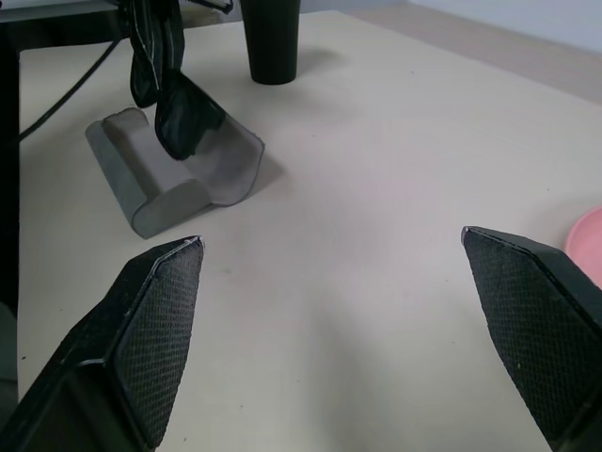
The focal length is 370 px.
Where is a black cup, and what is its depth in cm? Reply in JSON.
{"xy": [270, 19], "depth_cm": 41.7}
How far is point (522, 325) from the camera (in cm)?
7.5
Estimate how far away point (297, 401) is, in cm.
17.4
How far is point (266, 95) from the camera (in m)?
0.448
